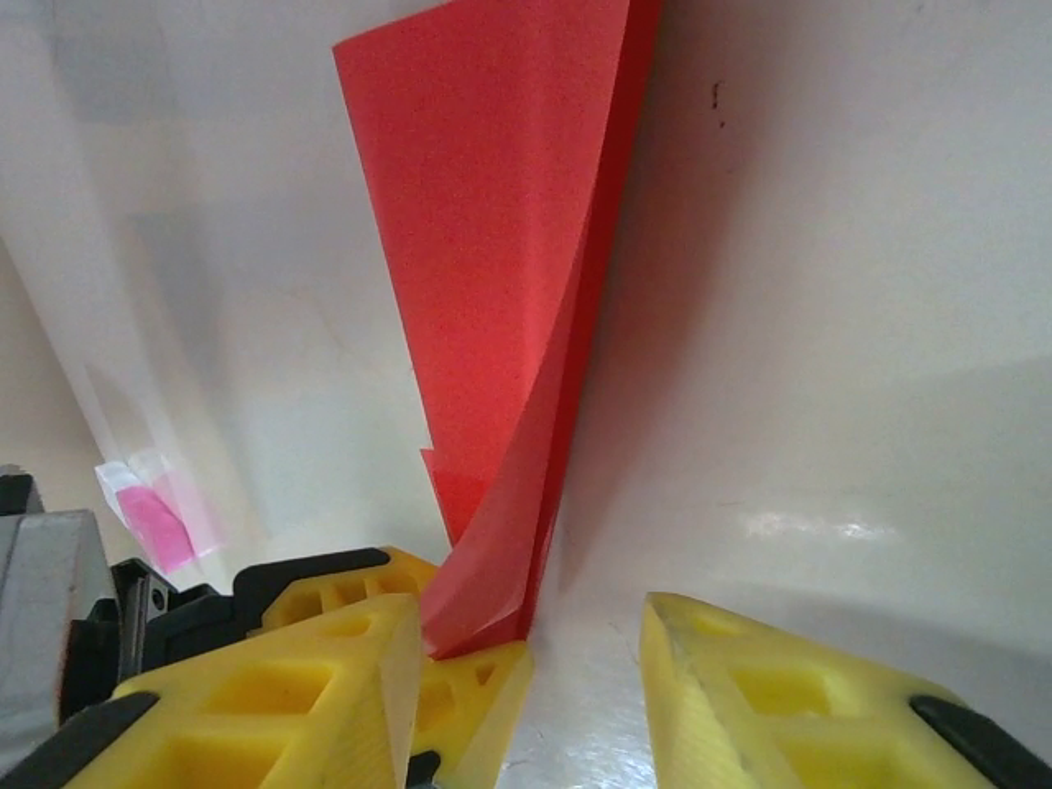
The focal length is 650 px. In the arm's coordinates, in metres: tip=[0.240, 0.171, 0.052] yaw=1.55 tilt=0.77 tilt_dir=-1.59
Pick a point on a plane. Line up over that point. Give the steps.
Plane: pixel (493, 247)
Where the gripper would land: (688, 502)
Error right in the picture ≈ -0.049 m
Error up in the picture ≈ 0.040 m
Picture right, in the arm's axes = (cos(yaw), sin(yaw)) = (cos(1.55), sin(1.55)) = (0.021, 1.000)
Picture up, in the arm's axes = (-sin(yaw), cos(yaw)) = (-1.000, 0.021)
Move = error right × picture right + error up × picture up = -0.049 × (0.021, 1.000) + 0.040 × (-1.000, 0.021) = (-0.041, -0.048) m
New position = tip + move = (0.240, 0.171) + (-0.041, -0.048) = (0.199, 0.123) m
Length of the move = √((-0.041)² + (-0.048)²) = 0.063 m
Already lined up (within 0.02 m)? 0.063 ≥ 0.02, so no
